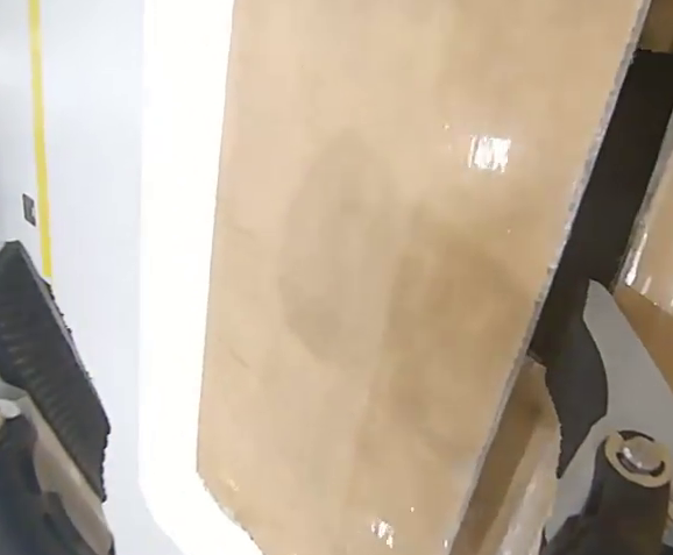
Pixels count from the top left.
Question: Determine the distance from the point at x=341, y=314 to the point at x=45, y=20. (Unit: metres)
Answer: 2.173 metres.

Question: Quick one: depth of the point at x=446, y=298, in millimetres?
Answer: 126 millimetres.

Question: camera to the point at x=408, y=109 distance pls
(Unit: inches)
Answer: 4.9 inches.

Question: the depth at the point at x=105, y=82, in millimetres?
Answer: 1671 millimetres.

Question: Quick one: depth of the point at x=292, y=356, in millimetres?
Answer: 171 millimetres.

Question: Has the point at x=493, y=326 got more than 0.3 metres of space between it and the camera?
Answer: No.

